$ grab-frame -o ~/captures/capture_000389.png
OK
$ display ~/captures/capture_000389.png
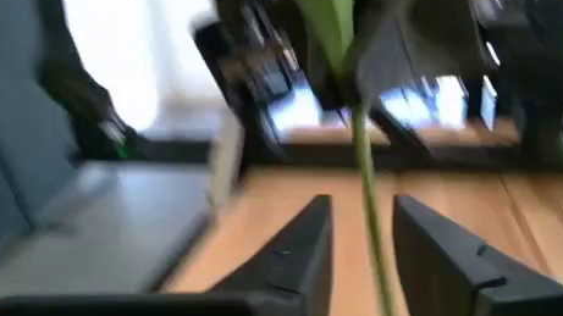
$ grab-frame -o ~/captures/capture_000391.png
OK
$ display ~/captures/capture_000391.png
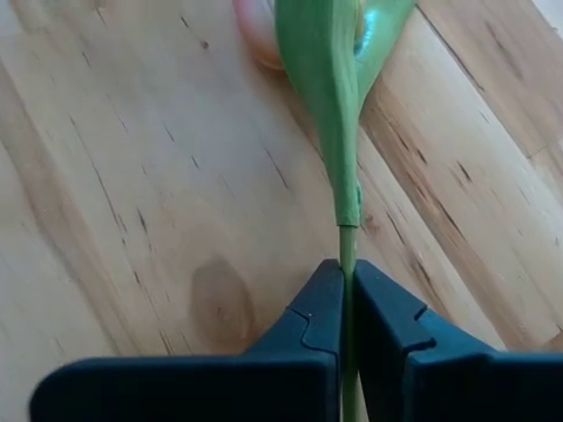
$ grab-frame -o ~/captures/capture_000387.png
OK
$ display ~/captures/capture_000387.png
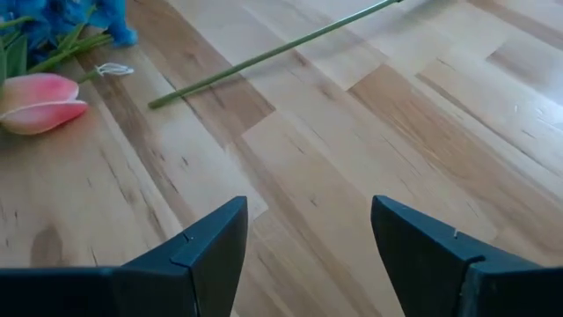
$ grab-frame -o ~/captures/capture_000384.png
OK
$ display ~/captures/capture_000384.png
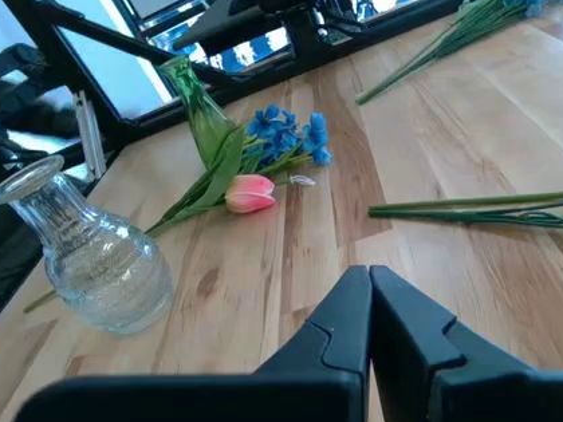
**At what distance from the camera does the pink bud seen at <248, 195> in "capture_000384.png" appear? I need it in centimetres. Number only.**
40.1

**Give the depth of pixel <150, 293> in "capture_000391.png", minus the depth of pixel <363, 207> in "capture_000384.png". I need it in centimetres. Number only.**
-23.7

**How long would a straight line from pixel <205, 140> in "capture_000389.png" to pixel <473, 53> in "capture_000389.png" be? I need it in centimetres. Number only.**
51.3

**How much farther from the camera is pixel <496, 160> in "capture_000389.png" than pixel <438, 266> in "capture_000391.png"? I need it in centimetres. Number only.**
34.1

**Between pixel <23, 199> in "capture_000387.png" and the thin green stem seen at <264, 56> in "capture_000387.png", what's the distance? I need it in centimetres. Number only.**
17.7

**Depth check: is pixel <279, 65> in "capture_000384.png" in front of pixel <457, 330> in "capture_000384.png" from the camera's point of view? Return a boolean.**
false

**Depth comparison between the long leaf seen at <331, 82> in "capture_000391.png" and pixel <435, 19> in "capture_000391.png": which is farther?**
pixel <435, 19> in "capture_000391.png"

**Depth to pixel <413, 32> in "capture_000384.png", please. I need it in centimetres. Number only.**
63.6

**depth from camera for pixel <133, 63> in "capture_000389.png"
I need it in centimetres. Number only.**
318.4

